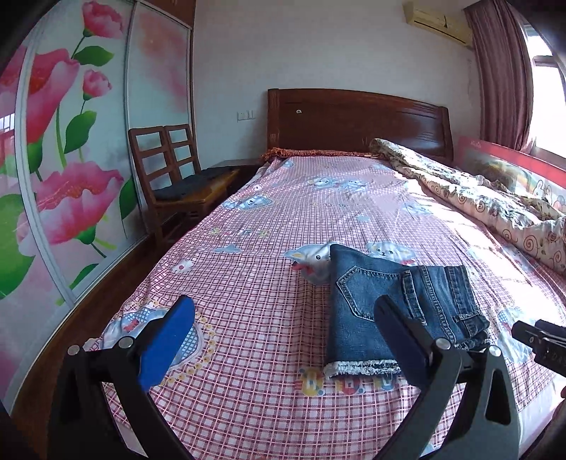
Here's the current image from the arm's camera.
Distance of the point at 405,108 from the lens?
From where the picture was taken, the point at 405,108 is about 149.0 cm away.

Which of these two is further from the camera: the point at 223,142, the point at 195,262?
Given the point at 223,142 and the point at 195,262, the farther one from the lens is the point at 223,142.

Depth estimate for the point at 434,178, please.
From the viewpoint of this photo, the point at 434,178 is 87.8 cm away.

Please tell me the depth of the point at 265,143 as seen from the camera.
The depth of the point at 265,143 is 186.1 cm.

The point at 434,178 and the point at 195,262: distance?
Taking depth into account, the point at 434,178 and the point at 195,262 are 110.8 cm apart.

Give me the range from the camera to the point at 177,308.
The depth of the point at 177,308 is 9.1 cm.

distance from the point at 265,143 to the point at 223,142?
The vector from the point at 265,143 to the point at 223,142 has a length of 40.8 cm.

